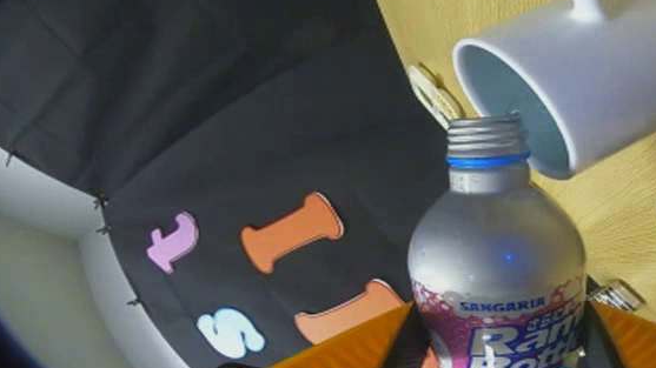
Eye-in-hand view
Which sits further from the lens, the bottle near x=499, y=289 or the surface at x=196, y=124? surface at x=196, y=124
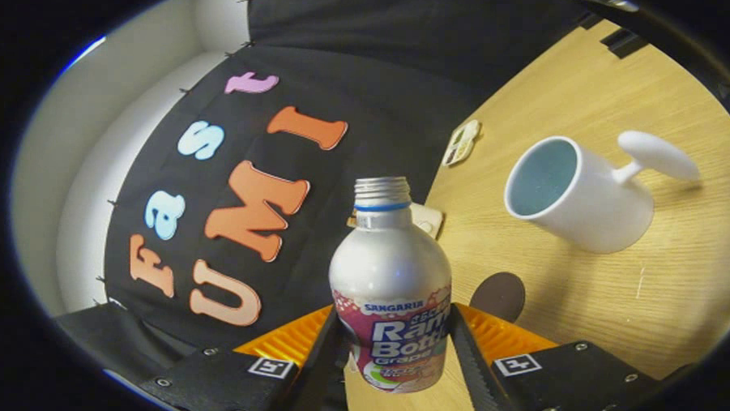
Which sits further from the lens, the bottle near x=390, y=294 or the wooden table near x=591, y=302? wooden table
